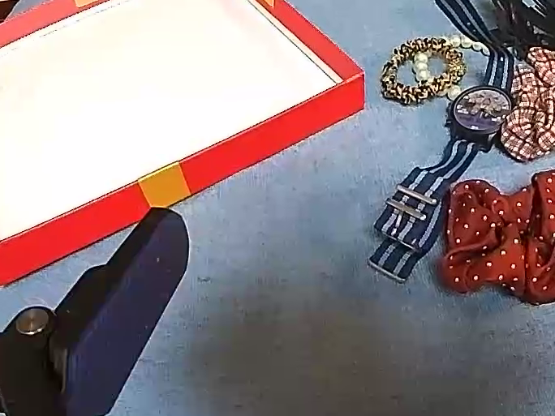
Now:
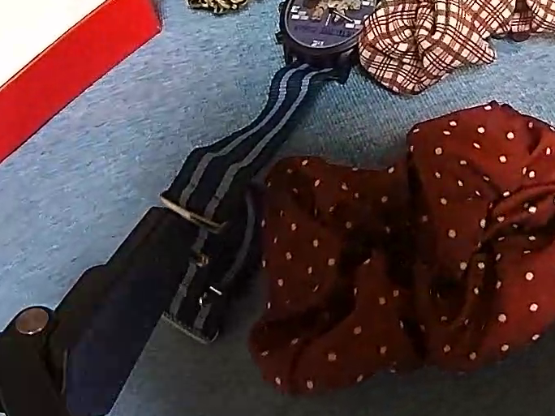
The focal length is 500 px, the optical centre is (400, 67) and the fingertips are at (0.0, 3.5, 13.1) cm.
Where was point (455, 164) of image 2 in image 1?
out of view
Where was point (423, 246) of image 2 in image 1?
[536, 227]
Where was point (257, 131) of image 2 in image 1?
[445, 167]
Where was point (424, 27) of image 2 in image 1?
[540, 121]
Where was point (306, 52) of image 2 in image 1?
[467, 132]
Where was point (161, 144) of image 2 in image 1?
[370, 174]
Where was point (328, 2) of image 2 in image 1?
[480, 104]
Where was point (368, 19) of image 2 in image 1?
[507, 116]
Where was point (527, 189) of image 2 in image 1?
out of view
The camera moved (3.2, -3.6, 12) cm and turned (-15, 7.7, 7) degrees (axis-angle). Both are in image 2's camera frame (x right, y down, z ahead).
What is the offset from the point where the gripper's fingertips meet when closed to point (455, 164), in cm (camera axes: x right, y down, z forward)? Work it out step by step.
In image 1: out of view, so can't triangulate
Depth ≈ 12.3 cm
Right of the camera = (x − centre x) × depth / focal length = (455 − 400) × 12.3 / 500 = 1.4 cm
Down from the camera = (y − centre y) × depth / focal length = (164 − 67) × 12.3 / 500 = 2.4 cm
From the fingertips = (right, down, depth) − fingertips = (1.4, 2.4, 12.3) − (0.0, 3.5, 13.1) = (1.4, -1.1, -0.8) cm
Between the fingers? maybe
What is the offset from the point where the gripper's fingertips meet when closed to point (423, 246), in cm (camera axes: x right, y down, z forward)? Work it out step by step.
In image 1: (536, 227)
Lens distortion: noticeable, but triangulation still works here
With the camera's turn undone = (536, 227) rotated by (15, -7.7, -7) degrees = (471, 76)
Parallax in y = 76 − 246 = -170 px
Pixels from centre = 76 − 67 = 9 px
Depth = (focal length × move down − pixels from centre × move ahead) / parallax = (500 × (-3.6) − 9 × 12) / (-170) = (-1800 − 108) / (-170) = -1908 / (-170) = 11.2 cm
Right of the camera ≈ 0.5 cm
Down from the camera ≈ 4.2 cm
From the fingertips = (right, down, depth) − fingertips = (0.5, 4.2, 11.2) − (0.0, 3.5, 13.1) = (0.5, 0.7, -1.9) cm
Between the fingers? yes
